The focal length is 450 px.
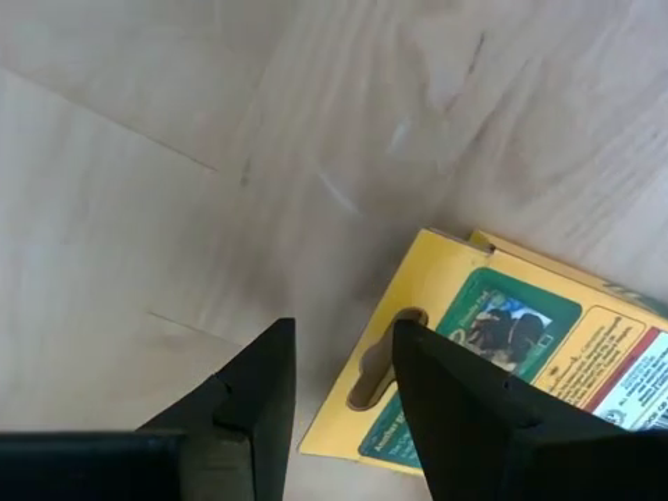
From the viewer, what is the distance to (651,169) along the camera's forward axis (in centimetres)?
11.1

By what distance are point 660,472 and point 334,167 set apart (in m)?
0.075

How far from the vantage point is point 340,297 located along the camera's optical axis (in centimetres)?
11.5

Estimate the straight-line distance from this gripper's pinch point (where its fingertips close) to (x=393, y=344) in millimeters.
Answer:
11

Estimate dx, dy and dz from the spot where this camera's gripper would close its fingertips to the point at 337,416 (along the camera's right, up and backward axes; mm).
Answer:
(-2, -26, -14)

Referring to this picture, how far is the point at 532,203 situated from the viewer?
11.0cm

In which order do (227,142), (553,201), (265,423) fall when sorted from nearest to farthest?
(265,423) < (227,142) < (553,201)

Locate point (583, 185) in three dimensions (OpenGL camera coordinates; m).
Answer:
(0.059, 0.015, -0.110)

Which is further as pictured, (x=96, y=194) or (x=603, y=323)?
(x=603, y=323)

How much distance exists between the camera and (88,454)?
0.109 feet

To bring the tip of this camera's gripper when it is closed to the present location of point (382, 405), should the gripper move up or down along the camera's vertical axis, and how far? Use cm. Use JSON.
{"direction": "down", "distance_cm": 2.2}

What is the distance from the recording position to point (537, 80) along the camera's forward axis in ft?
0.313

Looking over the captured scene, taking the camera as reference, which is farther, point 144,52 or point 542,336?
point 542,336

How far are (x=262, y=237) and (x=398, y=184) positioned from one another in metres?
0.033

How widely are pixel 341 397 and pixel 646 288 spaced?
9.1cm

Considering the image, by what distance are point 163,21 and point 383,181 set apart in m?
0.054

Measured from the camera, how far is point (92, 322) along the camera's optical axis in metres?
0.107

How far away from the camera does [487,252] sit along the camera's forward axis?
0.103 m

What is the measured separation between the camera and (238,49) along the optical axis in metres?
0.083

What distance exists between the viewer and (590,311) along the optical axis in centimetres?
11.5

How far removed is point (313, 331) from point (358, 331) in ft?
0.040

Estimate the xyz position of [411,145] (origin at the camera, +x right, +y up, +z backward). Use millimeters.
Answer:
(16, 23, -98)

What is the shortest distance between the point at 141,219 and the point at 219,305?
29 millimetres

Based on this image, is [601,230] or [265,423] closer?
[265,423]

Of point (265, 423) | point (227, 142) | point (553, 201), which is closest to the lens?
point (265, 423)

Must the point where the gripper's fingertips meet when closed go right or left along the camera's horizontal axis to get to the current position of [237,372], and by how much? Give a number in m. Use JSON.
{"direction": "left", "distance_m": 0.019}

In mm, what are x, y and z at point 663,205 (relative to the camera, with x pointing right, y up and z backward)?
(82, 11, -117)
